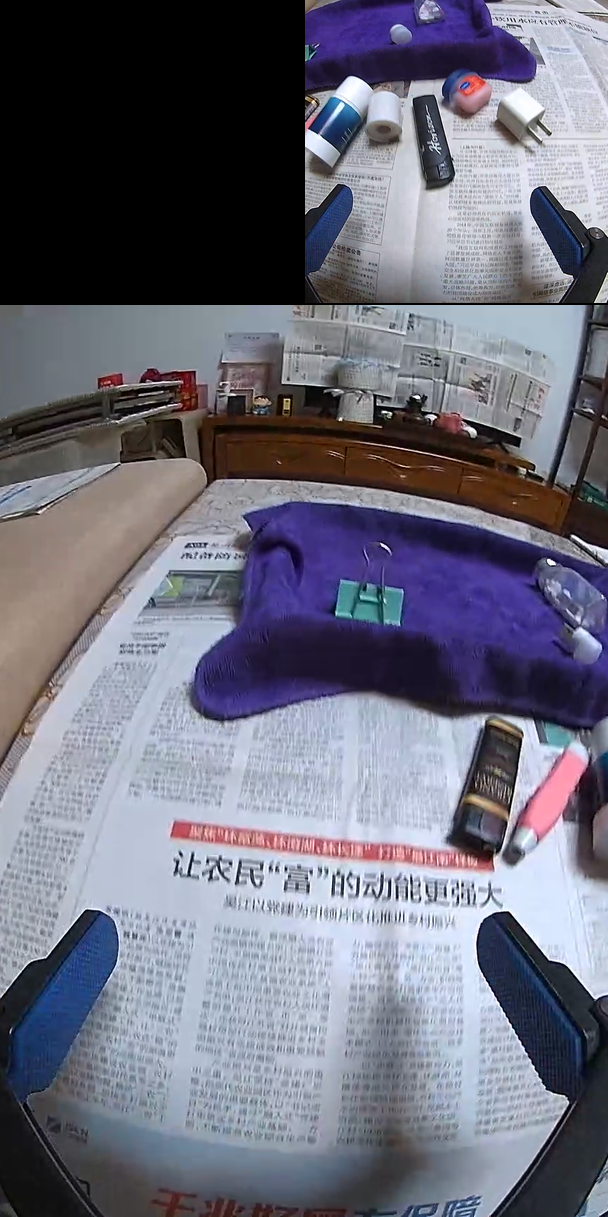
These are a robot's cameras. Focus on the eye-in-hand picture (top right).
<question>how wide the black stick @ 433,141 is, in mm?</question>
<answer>22 mm</answer>
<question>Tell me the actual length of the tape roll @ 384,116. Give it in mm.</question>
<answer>43 mm</answer>
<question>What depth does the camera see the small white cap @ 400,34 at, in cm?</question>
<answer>22.7 cm</answer>
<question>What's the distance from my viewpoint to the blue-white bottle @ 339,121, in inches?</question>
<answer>5.9 in</answer>
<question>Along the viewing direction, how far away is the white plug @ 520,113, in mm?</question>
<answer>146 mm</answer>
